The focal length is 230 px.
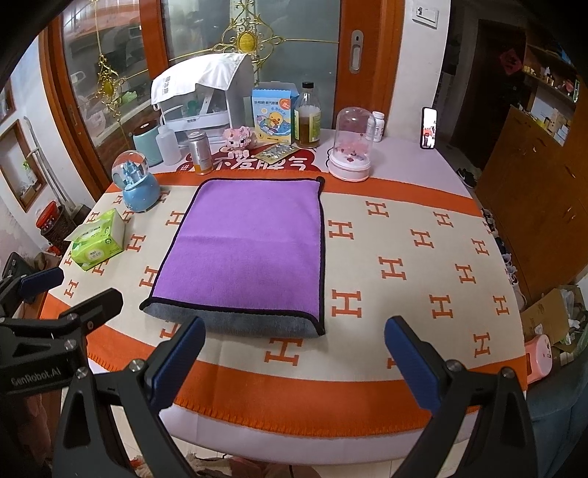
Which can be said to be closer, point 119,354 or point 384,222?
point 119,354

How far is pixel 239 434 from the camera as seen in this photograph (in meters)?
0.22

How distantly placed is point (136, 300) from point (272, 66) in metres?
0.78

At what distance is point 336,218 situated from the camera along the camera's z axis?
1.436ft

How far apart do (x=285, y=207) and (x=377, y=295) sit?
0.801 ft

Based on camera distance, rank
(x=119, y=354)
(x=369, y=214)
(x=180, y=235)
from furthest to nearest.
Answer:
1. (x=369, y=214)
2. (x=180, y=235)
3. (x=119, y=354)

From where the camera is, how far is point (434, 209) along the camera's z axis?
1.520 feet

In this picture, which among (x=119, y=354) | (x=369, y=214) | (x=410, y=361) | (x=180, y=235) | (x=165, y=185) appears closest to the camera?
(x=410, y=361)

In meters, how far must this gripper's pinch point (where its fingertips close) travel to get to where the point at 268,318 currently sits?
0.18

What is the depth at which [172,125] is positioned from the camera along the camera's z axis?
55.7cm

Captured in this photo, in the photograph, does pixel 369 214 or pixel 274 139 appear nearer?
pixel 369 214

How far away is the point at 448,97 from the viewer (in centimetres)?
201.8

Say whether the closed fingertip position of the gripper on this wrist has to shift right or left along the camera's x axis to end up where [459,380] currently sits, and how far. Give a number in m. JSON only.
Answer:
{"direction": "right", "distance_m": 0.061}

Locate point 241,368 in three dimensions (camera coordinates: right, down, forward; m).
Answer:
(-0.073, 0.159, 0.276)

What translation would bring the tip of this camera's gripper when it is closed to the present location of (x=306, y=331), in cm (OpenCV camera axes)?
(1.5, 6.8, 16.1)

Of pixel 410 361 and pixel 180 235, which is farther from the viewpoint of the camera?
pixel 180 235

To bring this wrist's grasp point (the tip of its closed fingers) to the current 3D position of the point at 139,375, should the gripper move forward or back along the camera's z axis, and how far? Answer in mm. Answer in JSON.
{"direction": "back", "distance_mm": 67}

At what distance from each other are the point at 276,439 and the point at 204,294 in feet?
0.80

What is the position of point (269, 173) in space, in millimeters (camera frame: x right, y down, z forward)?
(-63, -195, 529)

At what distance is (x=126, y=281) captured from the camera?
0.35 meters

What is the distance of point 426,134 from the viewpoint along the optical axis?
24.45 inches

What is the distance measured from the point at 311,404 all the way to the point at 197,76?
2.496 ft

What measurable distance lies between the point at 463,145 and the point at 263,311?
3.35 metres

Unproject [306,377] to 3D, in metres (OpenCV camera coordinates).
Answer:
(0.015, 0.167, 0.270)

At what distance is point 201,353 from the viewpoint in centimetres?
28.4

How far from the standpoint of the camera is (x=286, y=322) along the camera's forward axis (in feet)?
0.96

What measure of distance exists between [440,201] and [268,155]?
0.48m
